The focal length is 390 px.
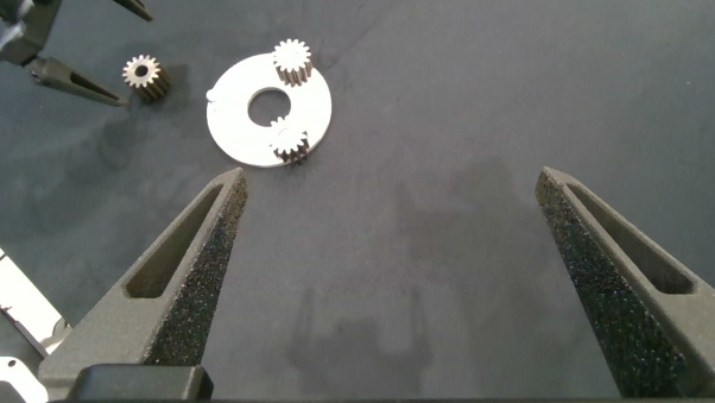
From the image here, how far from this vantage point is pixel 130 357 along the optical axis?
0.065 metres

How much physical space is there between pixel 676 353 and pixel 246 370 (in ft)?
1.164

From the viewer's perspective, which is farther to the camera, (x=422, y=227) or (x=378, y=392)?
(x=422, y=227)

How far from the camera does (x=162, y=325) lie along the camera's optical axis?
7.1 cm

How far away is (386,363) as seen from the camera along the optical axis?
0.358m

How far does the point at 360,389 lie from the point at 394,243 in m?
0.139

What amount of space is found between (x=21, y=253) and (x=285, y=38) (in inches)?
14.31

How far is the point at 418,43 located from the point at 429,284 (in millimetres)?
277

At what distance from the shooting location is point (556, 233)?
11.4cm

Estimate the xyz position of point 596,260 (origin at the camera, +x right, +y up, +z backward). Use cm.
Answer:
(5.8, -1.4, -9.3)

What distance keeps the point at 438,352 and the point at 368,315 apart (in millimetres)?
73

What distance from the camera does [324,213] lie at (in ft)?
1.302

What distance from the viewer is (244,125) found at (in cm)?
42.0

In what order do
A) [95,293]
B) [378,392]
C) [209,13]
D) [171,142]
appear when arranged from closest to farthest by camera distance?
[378,392], [95,293], [171,142], [209,13]

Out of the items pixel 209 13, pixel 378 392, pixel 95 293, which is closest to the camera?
pixel 378 392

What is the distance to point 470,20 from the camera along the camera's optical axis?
1.506 ft

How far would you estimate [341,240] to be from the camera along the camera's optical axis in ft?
1.278

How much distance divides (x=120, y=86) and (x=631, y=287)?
20.21 inches

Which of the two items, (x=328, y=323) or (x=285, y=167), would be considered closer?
(x=328, y=323)

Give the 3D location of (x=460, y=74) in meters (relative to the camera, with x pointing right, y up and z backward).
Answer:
(0.117, 0.145, -0.439)

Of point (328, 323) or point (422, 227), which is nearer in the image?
point (328, 323)

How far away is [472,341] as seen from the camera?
0.362 m

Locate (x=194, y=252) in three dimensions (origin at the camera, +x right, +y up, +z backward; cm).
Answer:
(-3.7, -1.2, -8.8)
